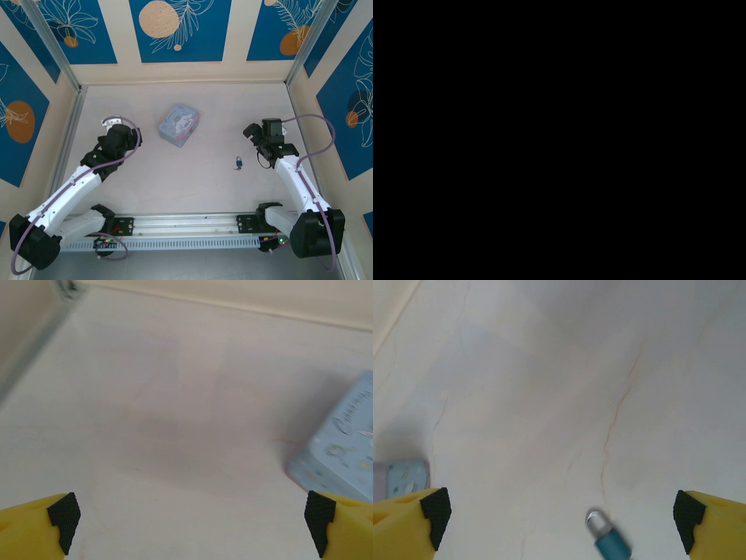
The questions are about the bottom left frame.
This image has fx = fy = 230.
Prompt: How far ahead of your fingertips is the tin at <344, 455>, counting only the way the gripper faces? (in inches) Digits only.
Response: 5.3

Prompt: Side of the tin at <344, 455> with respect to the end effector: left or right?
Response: right

